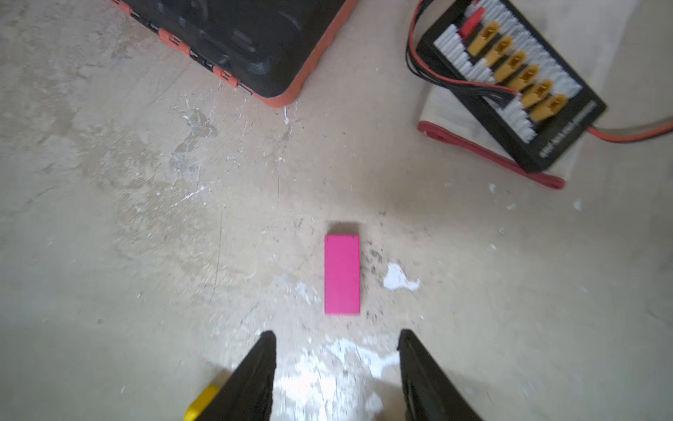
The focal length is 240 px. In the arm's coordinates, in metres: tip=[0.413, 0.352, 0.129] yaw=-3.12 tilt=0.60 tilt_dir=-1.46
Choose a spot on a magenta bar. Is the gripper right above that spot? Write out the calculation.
Magenta bar: at (342, 274)
Where the gripper would land: (341, 293)
Offset right in the picture ≈ 0.001 m
Offset up in the picture ≈ 0.014 m
Picture right, in the arm's axes = (cos(yaw), sin(yaw)) = (cos(-3.12), sin(-3.12)) = (-1.000, -0.022)
Picture up, in the arm's axes = (-sin(yaw), cos(yaw)) = (0.022, -1.000)
Move = offset right × picture right + offset up × picture up = 0.001 × (-1.000, -0.022) + 0.014 × (0.022, -1.000) = (-0.001, -0.014) m
Target = tip + move = (0.413, 0.352) + (-0.001, -0.014) = (0.412, 0.338) m
Distance to move = √((-0.001)² + (-0.014)²) = 0.014 m
Lined up (within 0.02 m)? 0.014 < 0.02, so yes
